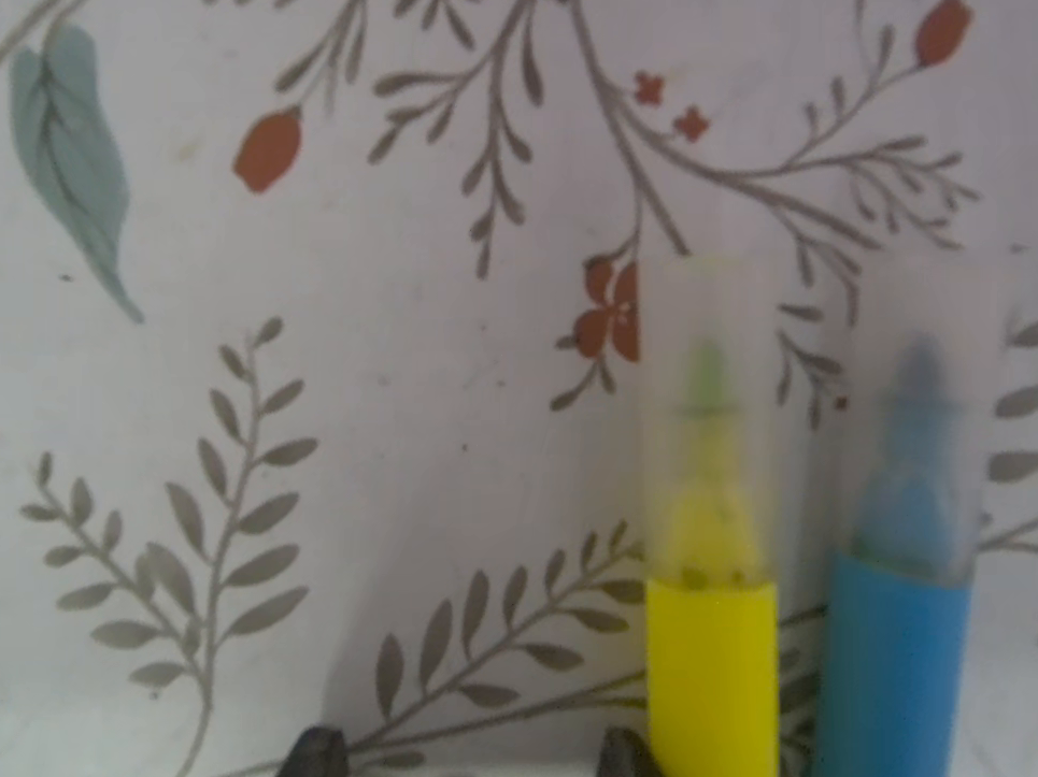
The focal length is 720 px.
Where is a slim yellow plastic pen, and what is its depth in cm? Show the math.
Location: (707, 455)
Edge pixels: (647, 604), (777, 602)
Size in pixels = √((777 - 647)² + (604 - 602)²) = 130 px
Real size ≈ 1.6 cm
Distance from the camera = focal length × real size / size in pixels = 720 × 1.6 / 130 = 8.9 cm
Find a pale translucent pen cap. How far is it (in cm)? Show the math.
Location: (707, 303)
Edge pixels: (641, 421), (770, 421)
Size in pixels = 770 - 641 = 129 px
Real size ≈ 1.7 cm
Distance from the camera = focal length × real size / size in pixels = 720 × 1.7 / 129 = 9.5 cm
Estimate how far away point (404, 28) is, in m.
0.09
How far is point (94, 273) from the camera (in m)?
0.09
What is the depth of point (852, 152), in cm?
9.1
